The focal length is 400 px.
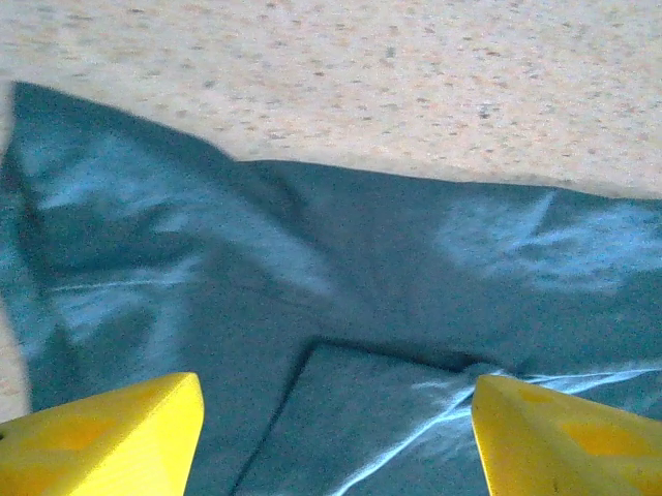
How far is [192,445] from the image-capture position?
3.53 inches

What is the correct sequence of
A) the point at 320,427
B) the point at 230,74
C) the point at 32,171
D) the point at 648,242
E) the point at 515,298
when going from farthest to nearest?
the point at 648,242 > the point at 515,298 > the point at 320,427 > the point at 230,74 > the point at 32,171

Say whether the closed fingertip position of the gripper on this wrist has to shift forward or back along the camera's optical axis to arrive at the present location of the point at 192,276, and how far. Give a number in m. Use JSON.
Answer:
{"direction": "forward", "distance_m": 0.094}

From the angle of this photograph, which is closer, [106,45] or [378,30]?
[106,45]

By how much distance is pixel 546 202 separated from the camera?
23.8cm

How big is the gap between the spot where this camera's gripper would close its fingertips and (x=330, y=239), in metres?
0.119

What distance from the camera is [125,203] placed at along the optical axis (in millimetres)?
177

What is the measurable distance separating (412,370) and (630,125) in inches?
8.33

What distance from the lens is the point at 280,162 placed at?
19.0 centimetres

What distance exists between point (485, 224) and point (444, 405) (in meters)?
0.102

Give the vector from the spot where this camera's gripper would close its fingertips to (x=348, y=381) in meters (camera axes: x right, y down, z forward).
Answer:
(0.008, 0.037, 0.119)

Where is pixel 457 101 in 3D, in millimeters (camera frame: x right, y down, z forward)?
(70, -81, 222)

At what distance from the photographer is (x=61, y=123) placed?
0.162 m

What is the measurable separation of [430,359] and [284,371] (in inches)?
3.23

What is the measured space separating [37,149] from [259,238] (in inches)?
3.83

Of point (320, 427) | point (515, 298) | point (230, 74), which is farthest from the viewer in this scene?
point (515, 298)

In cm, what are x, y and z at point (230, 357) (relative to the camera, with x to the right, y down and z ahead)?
(-4.9, 5.3, 19.4)

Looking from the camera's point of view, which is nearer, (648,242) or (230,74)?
(230,74)

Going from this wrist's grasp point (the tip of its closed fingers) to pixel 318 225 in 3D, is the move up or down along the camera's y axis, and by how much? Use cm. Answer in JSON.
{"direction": "up", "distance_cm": 4.5}

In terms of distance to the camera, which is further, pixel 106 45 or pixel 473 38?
pixel 473 38

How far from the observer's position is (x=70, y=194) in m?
0.169

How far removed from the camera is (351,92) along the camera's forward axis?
0.673ft

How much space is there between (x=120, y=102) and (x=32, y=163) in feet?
0.144

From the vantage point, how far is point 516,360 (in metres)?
0.241

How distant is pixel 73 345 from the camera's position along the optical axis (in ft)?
0.571

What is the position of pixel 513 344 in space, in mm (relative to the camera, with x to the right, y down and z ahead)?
(110, 59, 241)

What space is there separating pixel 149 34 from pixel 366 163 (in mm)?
117
